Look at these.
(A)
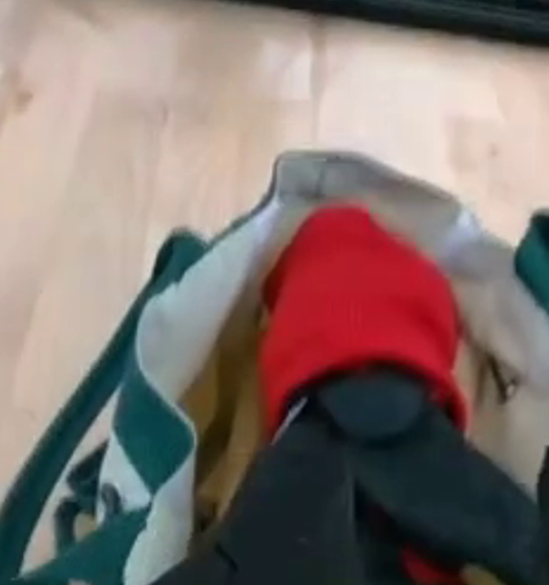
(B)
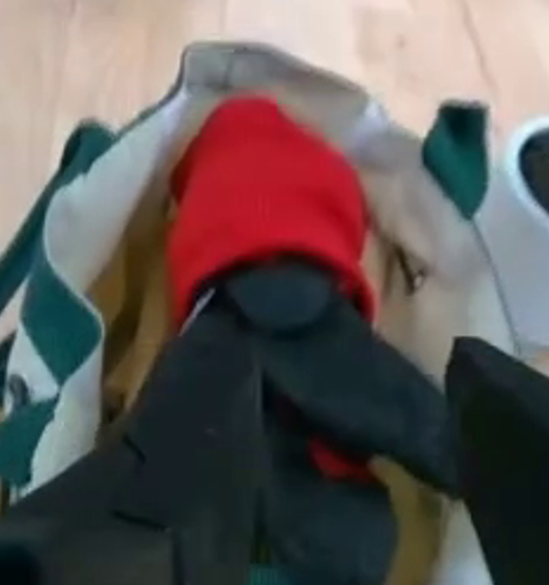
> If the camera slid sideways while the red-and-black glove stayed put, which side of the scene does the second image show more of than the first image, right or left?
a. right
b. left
a
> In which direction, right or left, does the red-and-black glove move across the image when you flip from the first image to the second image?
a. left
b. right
a
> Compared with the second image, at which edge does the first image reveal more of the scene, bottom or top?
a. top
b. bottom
a
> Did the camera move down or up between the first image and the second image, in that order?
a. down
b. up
a
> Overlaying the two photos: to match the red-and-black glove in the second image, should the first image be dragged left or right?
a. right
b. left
b
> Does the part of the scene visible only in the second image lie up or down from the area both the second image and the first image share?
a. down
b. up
a
